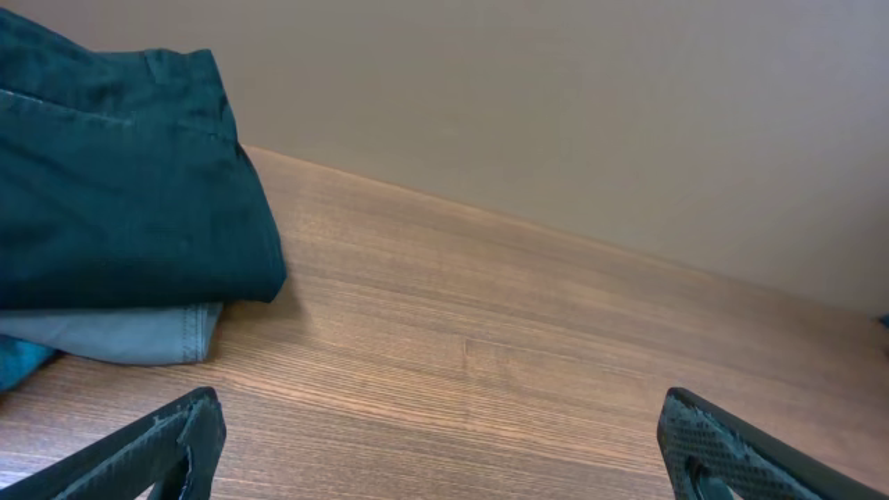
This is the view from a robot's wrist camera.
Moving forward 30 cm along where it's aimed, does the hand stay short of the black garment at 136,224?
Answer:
No.
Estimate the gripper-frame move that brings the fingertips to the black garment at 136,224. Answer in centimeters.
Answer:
17.6 to the left, then 2.7 down, then 16.5 forward
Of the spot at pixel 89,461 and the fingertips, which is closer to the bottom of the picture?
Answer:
The spot at pixel 89,461.
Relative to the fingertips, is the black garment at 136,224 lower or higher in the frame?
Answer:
Higher.
